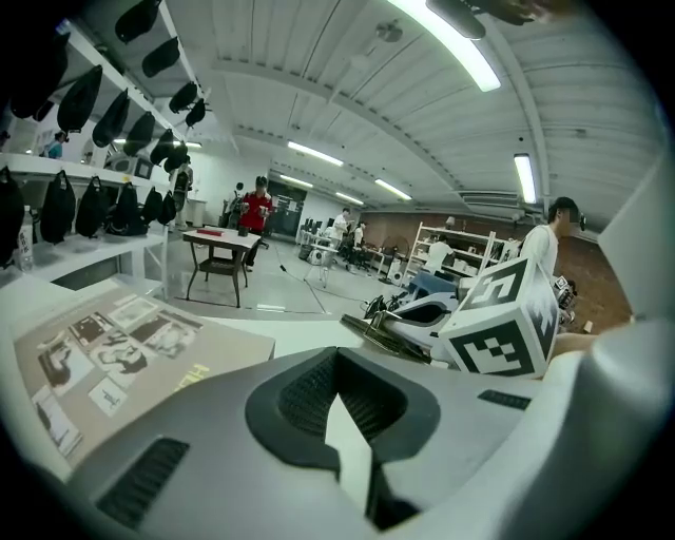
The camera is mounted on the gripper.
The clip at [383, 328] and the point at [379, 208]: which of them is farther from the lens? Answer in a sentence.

In this photo, of the clip at [383, 328] and the point at [379, 208], the more distant one is the point at [379, 208].

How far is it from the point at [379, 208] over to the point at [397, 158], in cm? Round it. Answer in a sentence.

From the point at [379, 208] to the point at [397, 158] it is 242 centimeters.

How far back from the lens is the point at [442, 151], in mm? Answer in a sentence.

From the viewpoint of this photo, the point at [442, 151] is 2114 millimeters away.

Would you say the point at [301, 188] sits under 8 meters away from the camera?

yes

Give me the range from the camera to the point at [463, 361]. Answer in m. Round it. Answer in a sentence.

The point at [463, 361] sits 0.09 meters from the camera.

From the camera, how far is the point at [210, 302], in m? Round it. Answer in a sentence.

Relative to the camera, the point at [210, 302] sits at a depth of 1.39 meters.

